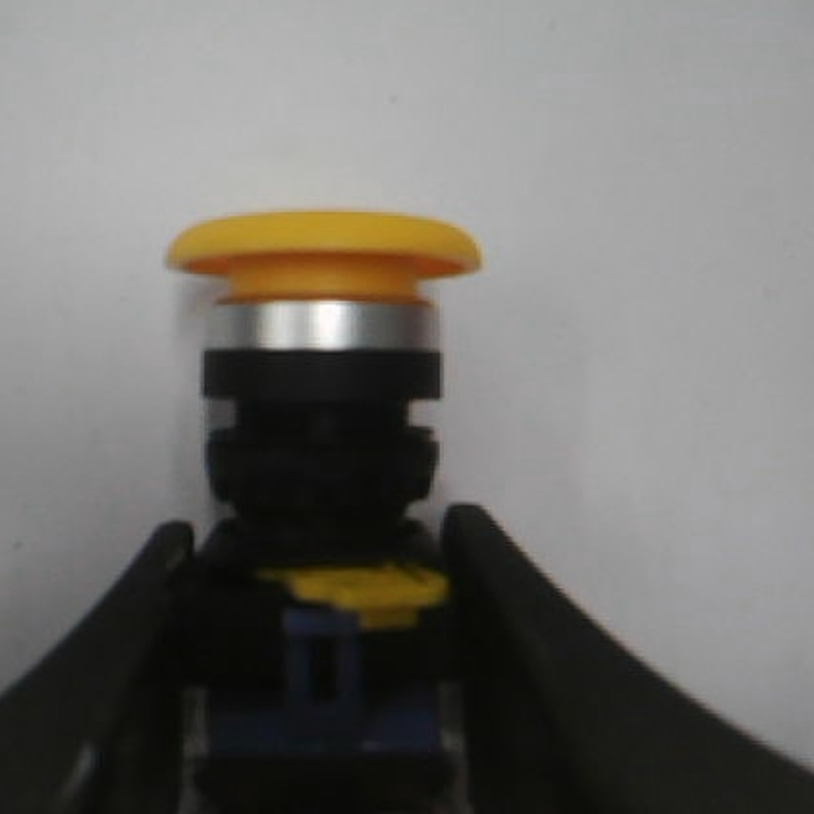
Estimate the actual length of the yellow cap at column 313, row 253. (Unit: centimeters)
3.6
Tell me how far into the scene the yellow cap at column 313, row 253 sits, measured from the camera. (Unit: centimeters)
10.1
